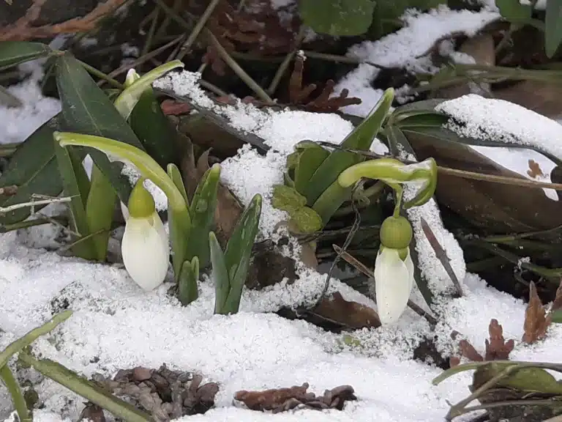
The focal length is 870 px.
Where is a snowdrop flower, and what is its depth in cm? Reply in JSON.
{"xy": [144, 241], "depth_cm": 19.6}
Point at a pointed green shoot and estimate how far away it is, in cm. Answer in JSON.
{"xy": [349, 142], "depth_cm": 20.2}
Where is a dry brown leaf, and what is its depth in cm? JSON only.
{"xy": [347, 313], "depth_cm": 21.8}
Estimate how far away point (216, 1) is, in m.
0.259
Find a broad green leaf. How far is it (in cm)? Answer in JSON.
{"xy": [93, 118], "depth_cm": 20.5}
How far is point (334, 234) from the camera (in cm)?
22.7
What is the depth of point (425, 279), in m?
0.215
